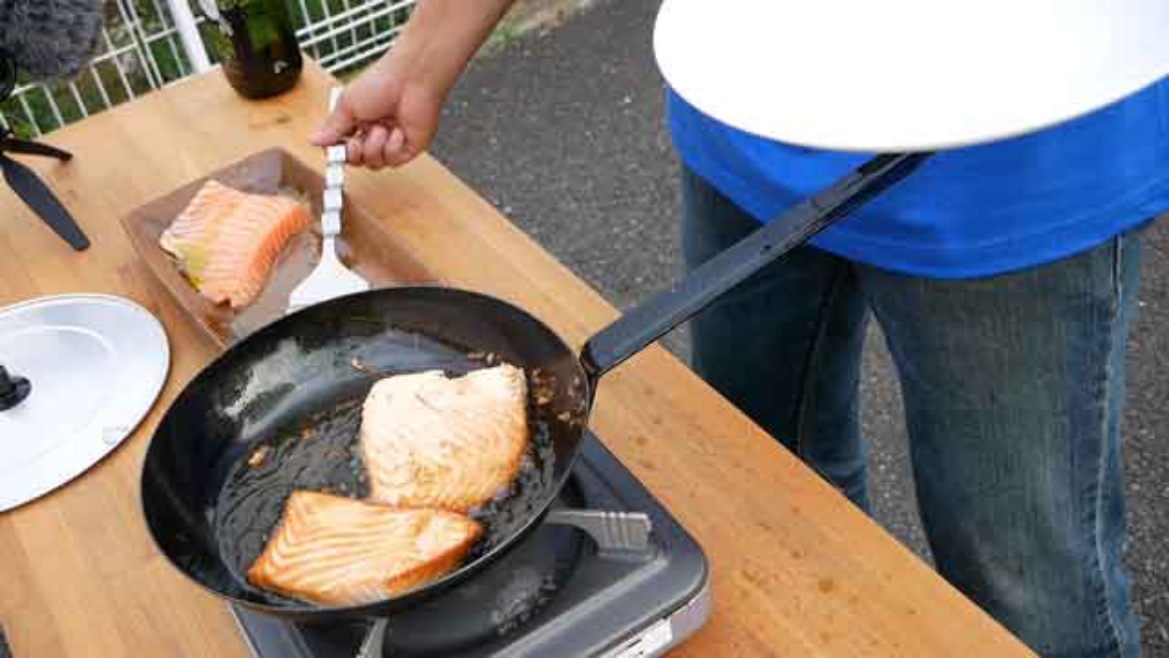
What's the as-the-crow-flies distance from the frying pan located at 406,340 to the black frying pan handle located at 742,264? In meters, please. Digits only.

0.226

Which is nearer in depth, the frying pan or the black frying pan handle?

black frying pan handle

Work out how far the point at 547,384 is from the camera's viewpoint. In meters, please. Digits only.

0.844

Which is nearer to the camera, would you say: the point at 839,284 or the point at 298,393?

point at 298,393

What's the depth of the point at 183,169 in this frame? In meters, please. Digits only.

1.190

What's the 3D distance the point at 547,384 to the point at 298,393? In meters, please. Digits only.

0.148

How far is the point at 183,169 away from the point at 839,284? In meters, please. Digits only.

0.498

